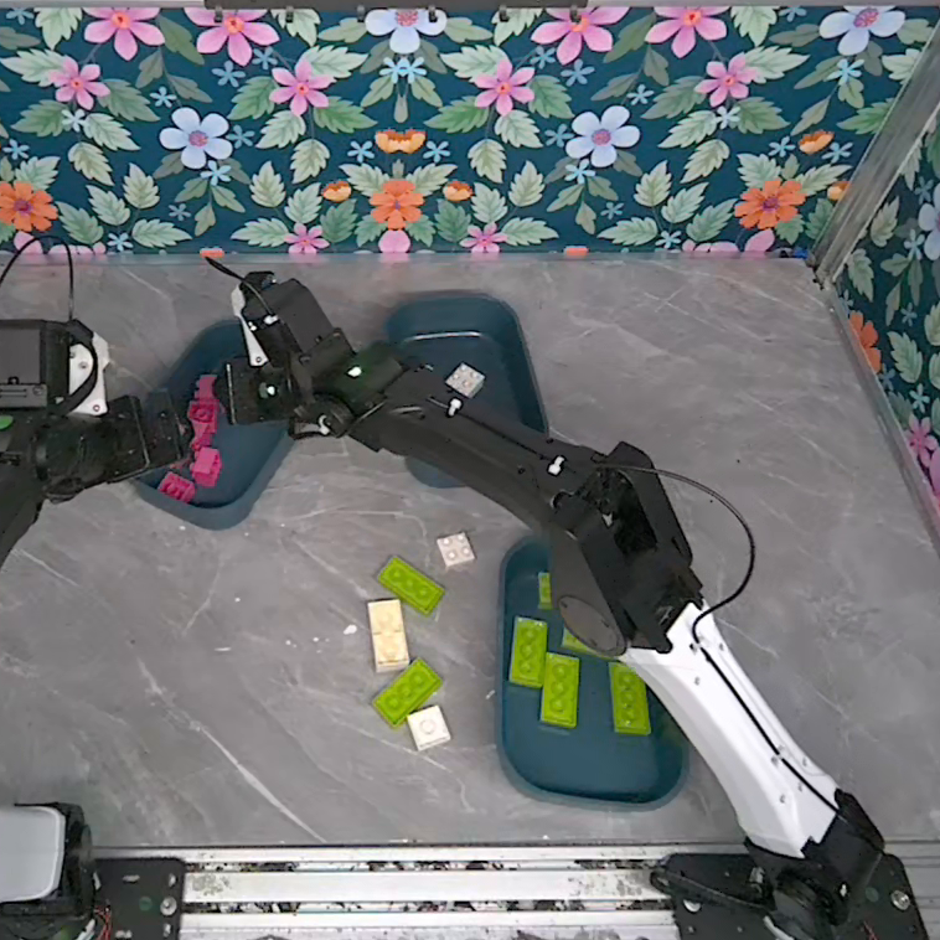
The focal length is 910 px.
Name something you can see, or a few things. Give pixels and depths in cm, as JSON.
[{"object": "green long brick", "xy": [531, 650], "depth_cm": 88.4}, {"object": "green long brick", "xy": [418, 681], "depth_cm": 87.0}, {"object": "green long brick", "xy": [561, 683], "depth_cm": 86.1}, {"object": "white small brick", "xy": [428, 728], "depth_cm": 83.7}, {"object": "white small brick", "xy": [455, 551], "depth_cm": 95.0}]
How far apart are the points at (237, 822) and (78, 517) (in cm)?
35.5
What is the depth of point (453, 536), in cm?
95.8
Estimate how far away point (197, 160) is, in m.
1.142
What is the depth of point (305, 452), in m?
1.034
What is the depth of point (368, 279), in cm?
121.1
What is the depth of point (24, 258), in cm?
125.8
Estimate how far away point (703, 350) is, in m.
1.128
